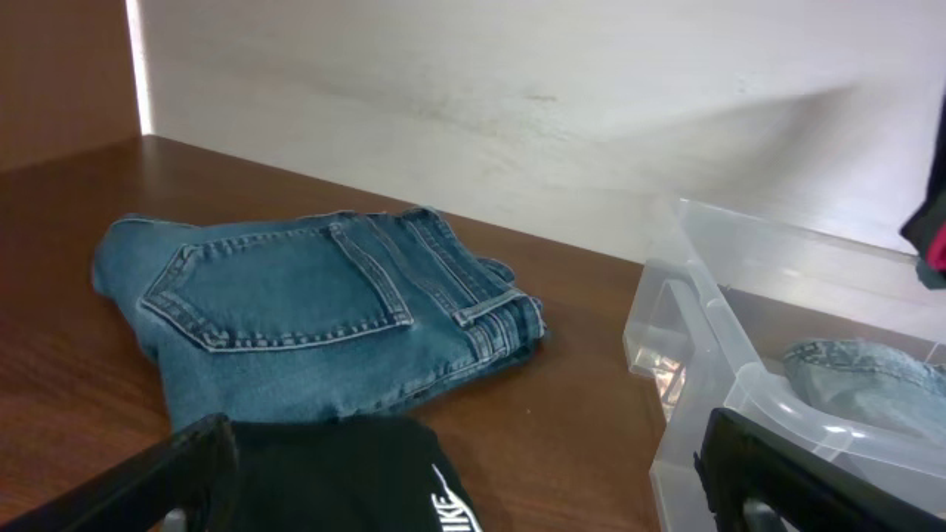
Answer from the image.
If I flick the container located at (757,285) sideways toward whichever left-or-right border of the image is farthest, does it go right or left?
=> Left
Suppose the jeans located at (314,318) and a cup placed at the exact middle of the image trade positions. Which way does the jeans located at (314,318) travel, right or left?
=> Right
